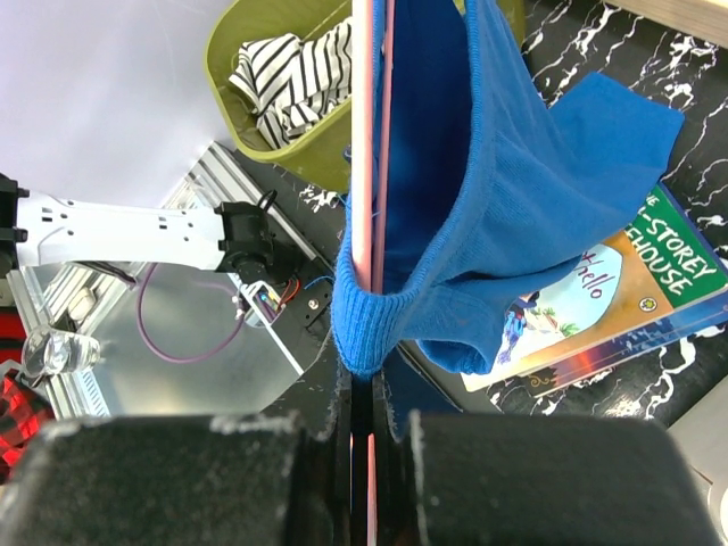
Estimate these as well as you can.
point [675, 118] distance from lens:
46 centimeters.
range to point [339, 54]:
61 centimeters.
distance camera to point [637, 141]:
47 centimeters.
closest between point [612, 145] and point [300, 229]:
Point [612, 145].
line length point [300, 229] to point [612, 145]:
42 centimeters.
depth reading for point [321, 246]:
65 centimeters.
